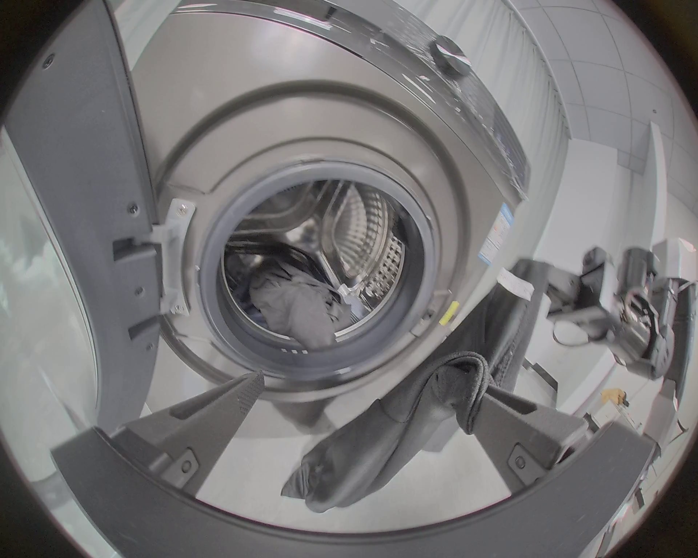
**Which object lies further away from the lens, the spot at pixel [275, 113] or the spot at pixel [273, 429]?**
I'd go with the spot at pixel [273, 429].

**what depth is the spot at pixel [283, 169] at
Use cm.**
I'd estimate 15.0 cm.

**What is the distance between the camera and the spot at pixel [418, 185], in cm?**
21.0 cm from the camera.

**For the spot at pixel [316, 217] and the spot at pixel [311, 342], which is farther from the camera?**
Probably the spot at pixel [316, 217].

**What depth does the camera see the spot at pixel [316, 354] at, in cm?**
About 32.3 cm from the camera.

